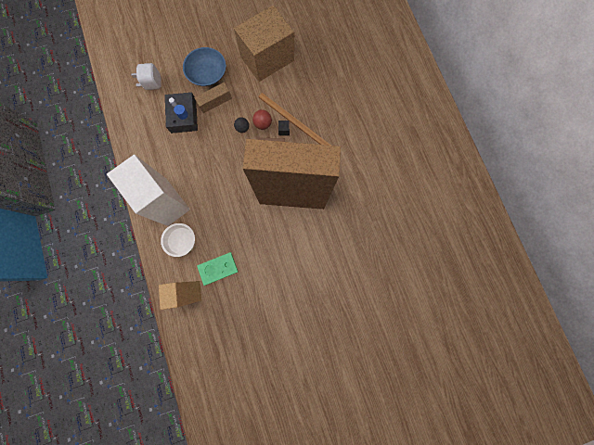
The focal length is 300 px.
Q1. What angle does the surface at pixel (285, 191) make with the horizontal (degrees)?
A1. 90

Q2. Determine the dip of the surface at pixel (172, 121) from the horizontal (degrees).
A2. 3

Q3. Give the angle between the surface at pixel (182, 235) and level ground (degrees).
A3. 0

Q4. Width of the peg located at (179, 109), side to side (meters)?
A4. 0.02

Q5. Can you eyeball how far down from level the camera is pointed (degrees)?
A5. 80

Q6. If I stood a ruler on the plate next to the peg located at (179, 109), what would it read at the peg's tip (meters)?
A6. 0.02

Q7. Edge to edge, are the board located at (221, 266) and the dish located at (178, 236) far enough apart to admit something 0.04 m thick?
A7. no

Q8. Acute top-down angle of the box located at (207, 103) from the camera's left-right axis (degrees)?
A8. 30

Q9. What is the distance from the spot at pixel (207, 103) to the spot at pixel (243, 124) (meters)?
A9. 0.09

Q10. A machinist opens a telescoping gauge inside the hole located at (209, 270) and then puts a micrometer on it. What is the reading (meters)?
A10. 0.02

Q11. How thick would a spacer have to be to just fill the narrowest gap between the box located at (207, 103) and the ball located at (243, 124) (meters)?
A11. 0.06

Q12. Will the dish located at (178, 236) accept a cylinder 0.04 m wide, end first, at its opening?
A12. yes

